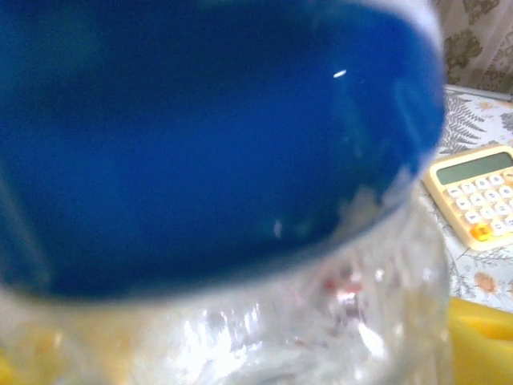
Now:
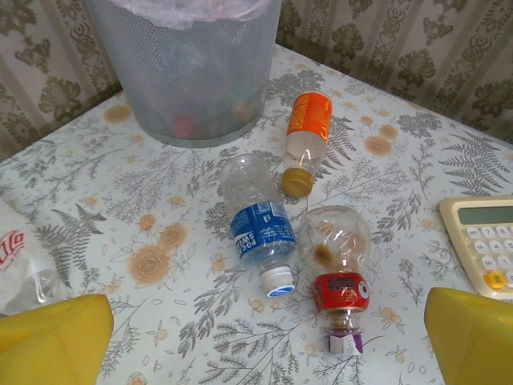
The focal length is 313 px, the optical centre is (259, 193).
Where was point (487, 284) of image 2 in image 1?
[474, 237]
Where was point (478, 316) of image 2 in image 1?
on the gripper
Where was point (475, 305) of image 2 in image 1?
on the gripper
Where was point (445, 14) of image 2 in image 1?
out of view
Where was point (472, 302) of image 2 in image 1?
on the gripper
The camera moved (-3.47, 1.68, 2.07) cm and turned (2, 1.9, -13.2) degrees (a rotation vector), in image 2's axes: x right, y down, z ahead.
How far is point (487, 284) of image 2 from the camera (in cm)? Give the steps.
In image 1: (474, 237)
Lens distortion: small
With the camera's turn undone = (474, 237) rotated by (-2, -1.9, 13.2) degrees = (444, 293)
Disparity in x = 444 - 487 = -43 px
Pixels from centre = 444 - 259 = 185 px
Depth = (focal length · move right - pixels from centre · move ahead) / disparity = (313 · (-3.47) - 185 · 2.07) / (-43) = (-1086.11 - 382.95) / (-43) = -1469.06 / (-43) = 34.2 cm
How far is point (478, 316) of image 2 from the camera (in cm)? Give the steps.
In image 1: it moves with the camera, so can't triangulate
Depth ≈ 7.1 cm
